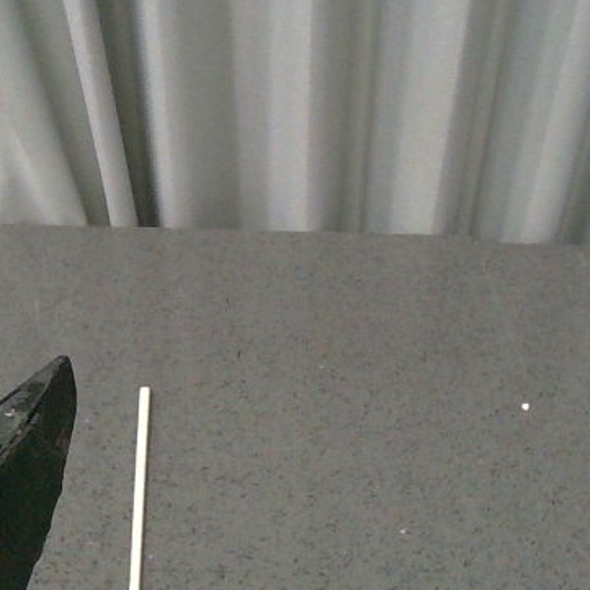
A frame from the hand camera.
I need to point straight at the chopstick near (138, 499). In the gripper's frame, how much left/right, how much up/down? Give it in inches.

left 3.7; down 11.0

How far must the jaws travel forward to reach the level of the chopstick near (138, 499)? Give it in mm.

189

